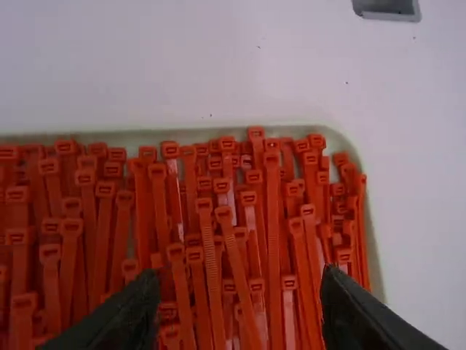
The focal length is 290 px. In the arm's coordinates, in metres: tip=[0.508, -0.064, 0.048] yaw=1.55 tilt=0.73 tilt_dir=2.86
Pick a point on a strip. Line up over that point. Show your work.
Strip: pixel (104, 187)
Spot straight below the gripper: (215, 269)
Offset right in the picture ≈ -0.058 m
Offset up in the picture ≈ 0.041 m
Picture right, in the arm's axes = (cos(yaw), sin(yaw)) = (cos(1.55), sin(1.55)) = (0.021, 1.000)
Picture up, in the arm's axes = (-sin(yaw), cos(yaw)) = (-1.000, 0.021)
Move = offset right × picture right + offset up × picture up = -0.058 × (0.021, 1.000) + 0.041 × (-1.000, 0.021) = (-0.042, -0.057) m
Goal = tip + move = (0.508, -0.064) + (-0.042, -0.057) = (0.466, -0.121) m
Length of the move = √((-0.042)² + (-0.057)²) = 0.071 m
Lined up to begin with (within 0.02 m)? 0.071 ≥ 0.02, so no
